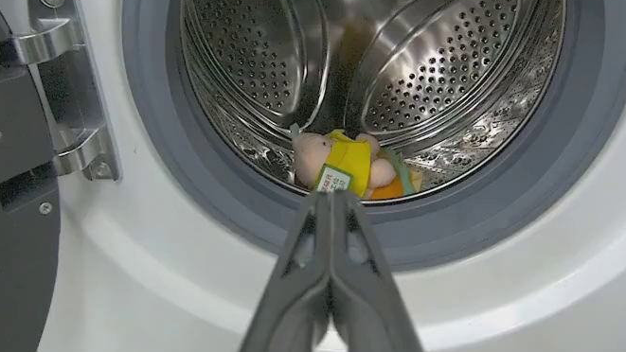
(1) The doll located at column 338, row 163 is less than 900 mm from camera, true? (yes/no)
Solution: Yes
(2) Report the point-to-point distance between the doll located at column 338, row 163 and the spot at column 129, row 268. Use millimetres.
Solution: 237
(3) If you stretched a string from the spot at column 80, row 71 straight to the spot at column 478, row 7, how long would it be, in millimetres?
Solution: 508
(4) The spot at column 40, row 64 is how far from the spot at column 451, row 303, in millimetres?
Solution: 363
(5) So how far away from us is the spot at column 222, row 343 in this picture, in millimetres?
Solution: 417
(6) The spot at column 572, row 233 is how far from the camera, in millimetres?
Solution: 360
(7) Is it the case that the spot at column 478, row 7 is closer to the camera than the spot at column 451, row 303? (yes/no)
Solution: No
